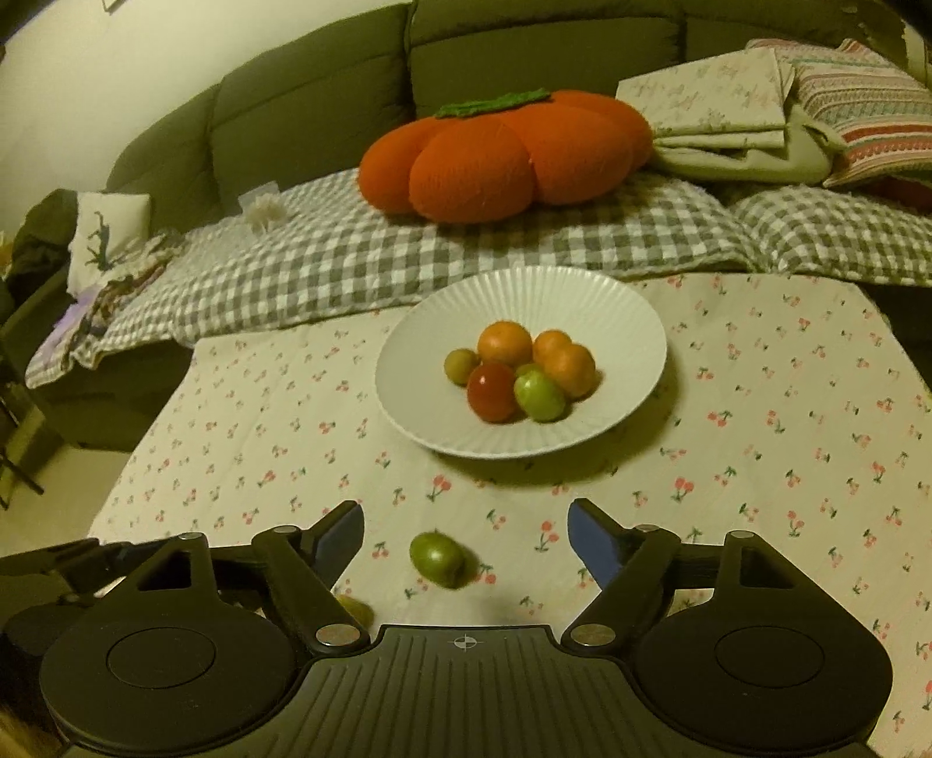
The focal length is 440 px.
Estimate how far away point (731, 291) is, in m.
0.337
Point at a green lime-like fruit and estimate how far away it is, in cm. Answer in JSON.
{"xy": [438, 559], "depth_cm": 22.2}
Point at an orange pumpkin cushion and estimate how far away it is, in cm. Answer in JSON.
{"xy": [564, 148], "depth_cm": 36.0}
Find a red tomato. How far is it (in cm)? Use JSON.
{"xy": [490, 388], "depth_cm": 27.3}
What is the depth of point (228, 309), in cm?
50.1
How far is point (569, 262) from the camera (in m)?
0.397
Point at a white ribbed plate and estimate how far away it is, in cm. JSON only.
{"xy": [600, 311], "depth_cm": 33.3}
